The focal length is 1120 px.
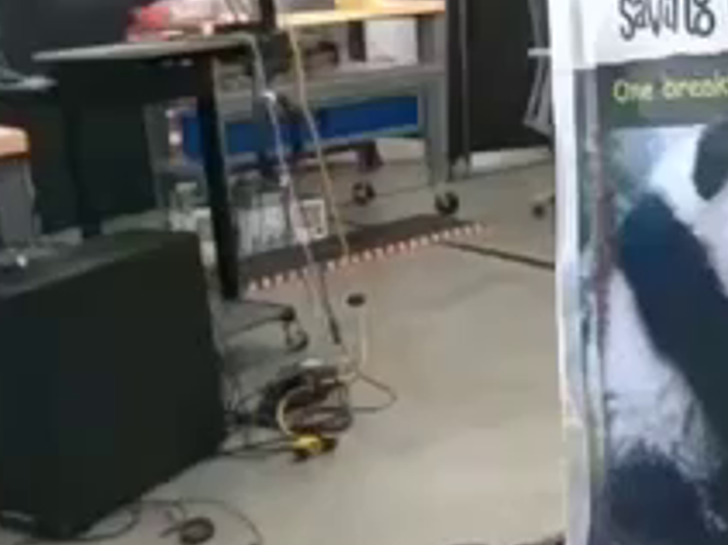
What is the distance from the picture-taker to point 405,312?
13.482 feet

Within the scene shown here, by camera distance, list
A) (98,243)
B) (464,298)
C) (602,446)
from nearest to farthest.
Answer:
(602,446)
(98,243)
(464,298)

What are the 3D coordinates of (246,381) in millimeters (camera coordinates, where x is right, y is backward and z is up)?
(-356, -3423, -338)

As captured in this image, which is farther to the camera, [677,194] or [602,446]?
[602,446]

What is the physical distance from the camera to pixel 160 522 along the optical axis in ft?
8.564

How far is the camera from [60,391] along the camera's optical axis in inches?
97.95

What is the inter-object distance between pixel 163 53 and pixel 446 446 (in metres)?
1.354

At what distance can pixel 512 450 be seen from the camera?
283.1cm

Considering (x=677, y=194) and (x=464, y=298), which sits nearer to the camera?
(x=677, y=194)

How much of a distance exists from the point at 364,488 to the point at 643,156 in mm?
2487

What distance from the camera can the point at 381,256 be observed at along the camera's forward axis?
496.1 cm

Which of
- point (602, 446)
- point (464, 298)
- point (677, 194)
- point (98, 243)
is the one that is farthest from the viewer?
point (464, 298)

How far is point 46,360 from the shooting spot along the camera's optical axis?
244.1 cm

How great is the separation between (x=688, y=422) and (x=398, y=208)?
16.517 feet

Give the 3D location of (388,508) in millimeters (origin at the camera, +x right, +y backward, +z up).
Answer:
(57, -2557, -551)

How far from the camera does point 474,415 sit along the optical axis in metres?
3.070

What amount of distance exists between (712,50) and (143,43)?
3117 mm

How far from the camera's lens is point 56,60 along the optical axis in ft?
10.462

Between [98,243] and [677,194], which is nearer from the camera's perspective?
[677,194]

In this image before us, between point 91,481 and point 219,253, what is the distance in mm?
1312

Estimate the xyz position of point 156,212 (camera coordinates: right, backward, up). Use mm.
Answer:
(-665, -3680, 186)

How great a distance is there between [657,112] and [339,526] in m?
2.338

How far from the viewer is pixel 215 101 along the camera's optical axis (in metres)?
3.549
